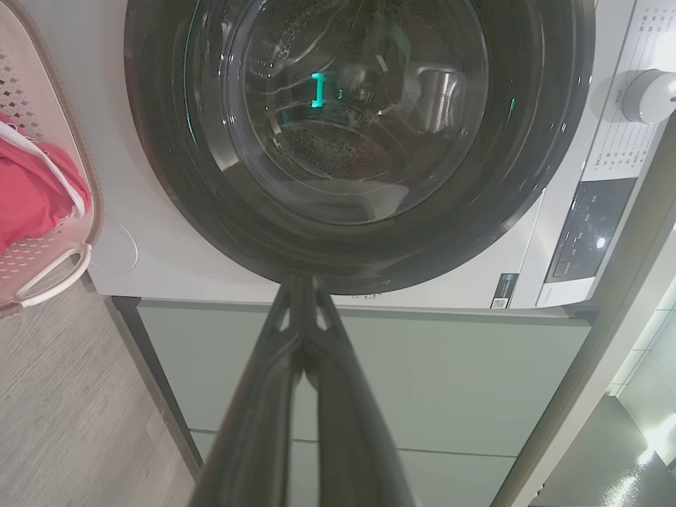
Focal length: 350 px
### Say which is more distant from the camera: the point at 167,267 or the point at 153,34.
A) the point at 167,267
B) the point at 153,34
A

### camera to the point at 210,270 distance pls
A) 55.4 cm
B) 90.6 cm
A

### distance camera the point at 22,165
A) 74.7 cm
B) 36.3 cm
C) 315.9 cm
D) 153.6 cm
B

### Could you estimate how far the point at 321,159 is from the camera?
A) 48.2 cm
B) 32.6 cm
A

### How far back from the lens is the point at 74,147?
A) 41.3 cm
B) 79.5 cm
A

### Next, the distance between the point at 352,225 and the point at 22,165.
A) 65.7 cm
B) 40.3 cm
B

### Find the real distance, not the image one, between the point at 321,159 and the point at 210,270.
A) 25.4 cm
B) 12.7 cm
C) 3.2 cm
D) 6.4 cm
A

